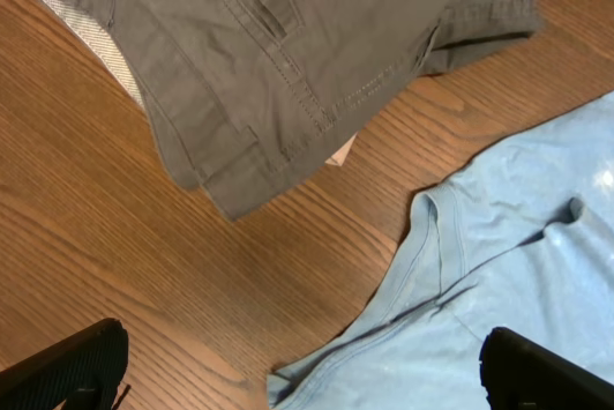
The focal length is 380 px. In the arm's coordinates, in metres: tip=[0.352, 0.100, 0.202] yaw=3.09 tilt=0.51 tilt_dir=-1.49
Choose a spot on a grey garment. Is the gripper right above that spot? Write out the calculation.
Grey garment: at (268, 75)
Going straight down, the gripper lands at: (324, 264)
Gap right in the picture ~ -0.035 m
Gap up in the picture ~ 0.125 m
Picture right, in the arm's axes = (cos(yaw), sin(yaw)) = (cos(3.09), sin(3.09)) = (-0.999, 0.052)
Picture up, in the arm's axes = (-sin(yaw), cos(yaw)) = (-0.052, -0.999)
Move = gap right * picture right + gap up * picture up = -0.035 * (-0.999, 0.052) + 0.125 * (-0.052, -0.999) = (0.028, -0.127) m
Goal = tip + move = (0.352, 0.100) + (0.028, -0.127) = (0.380, -0.027) m
Length of the move = sqrt(0.028**2 + (-0.127)**2) = 0.130 m
Lined up (within 0.02 m)? 0.130 >= 0.02, so no
